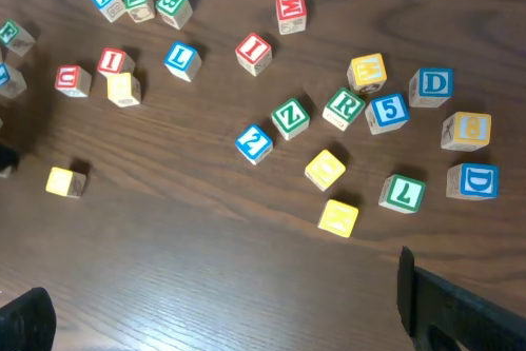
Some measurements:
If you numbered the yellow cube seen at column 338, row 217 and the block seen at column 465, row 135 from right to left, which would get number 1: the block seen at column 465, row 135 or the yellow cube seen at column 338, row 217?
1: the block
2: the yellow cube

1

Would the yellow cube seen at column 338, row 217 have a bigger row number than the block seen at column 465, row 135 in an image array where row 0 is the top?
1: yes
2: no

1

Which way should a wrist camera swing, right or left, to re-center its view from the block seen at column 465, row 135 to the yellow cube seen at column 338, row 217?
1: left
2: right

1

